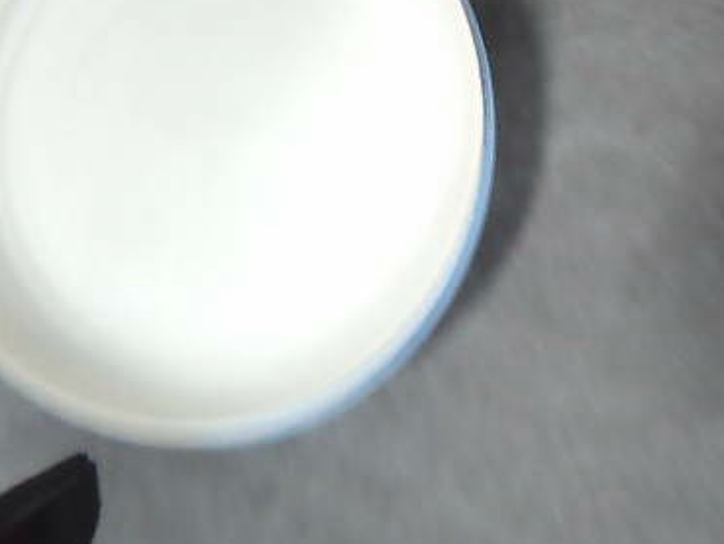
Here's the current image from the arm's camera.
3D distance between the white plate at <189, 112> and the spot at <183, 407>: 4.1 inches
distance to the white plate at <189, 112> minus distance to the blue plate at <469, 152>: 2.0 inches
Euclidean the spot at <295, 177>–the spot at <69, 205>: 3.6 inches
